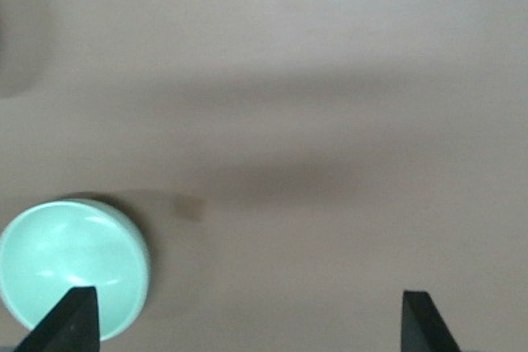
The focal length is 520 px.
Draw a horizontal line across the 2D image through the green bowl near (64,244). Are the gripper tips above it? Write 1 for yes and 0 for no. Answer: 0.
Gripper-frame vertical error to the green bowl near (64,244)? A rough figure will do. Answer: Down 10 centimetres.
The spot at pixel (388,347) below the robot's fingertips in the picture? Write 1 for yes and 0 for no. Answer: 1.
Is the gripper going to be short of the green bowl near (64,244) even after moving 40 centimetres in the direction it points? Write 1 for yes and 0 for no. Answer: 0
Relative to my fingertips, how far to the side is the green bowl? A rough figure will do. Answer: Left 19 centimetres.
